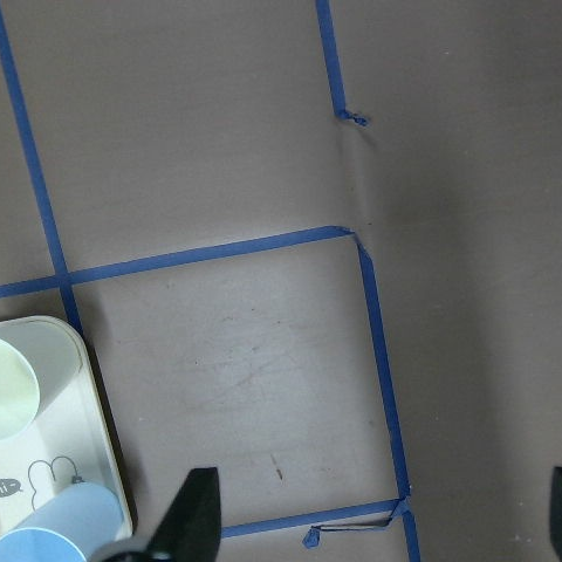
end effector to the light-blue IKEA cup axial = 22.9 centimeters
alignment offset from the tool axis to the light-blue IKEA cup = left: 21.4 centimeters, then down: 14.7 centimeters
